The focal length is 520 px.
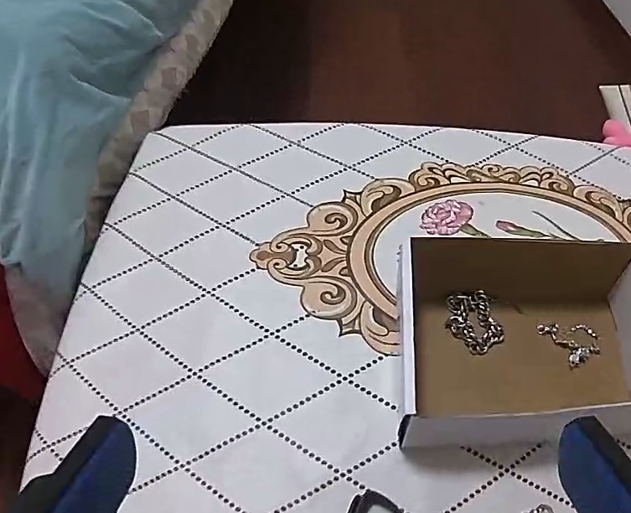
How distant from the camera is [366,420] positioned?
326 millimetres

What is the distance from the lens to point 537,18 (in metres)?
1.506

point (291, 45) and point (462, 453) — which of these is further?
point (291, 45)

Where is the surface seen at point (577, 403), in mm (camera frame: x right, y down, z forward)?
(182, 102, 316)

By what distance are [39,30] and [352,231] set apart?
0.347 metres

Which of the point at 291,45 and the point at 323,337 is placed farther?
the point at 291,45

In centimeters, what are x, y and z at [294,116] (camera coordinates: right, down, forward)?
(-5.3, -34.0, 121.7)

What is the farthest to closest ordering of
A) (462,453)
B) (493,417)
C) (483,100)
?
1. (483,100)
2. (462,453)
3. (493,417)

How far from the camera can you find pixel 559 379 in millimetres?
328

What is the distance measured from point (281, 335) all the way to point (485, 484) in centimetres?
17.6

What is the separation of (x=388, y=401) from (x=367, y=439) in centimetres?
3.0

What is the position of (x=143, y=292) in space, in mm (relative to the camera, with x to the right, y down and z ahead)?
(-138, 28, 398)

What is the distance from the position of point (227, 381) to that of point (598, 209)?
0.353 meters

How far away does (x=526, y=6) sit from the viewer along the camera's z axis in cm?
156.2

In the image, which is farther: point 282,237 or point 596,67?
point 596,67

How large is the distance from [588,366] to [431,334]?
12.1cm

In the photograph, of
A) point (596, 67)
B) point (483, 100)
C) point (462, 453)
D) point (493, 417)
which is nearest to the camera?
point (493, 417)

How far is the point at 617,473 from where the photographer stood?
8.0 centimetres

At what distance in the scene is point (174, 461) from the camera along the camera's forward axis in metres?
0.316

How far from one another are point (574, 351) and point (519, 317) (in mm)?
50

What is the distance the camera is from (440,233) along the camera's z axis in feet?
1.360

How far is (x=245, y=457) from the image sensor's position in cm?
31.6

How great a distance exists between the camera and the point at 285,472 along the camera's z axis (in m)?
0.309
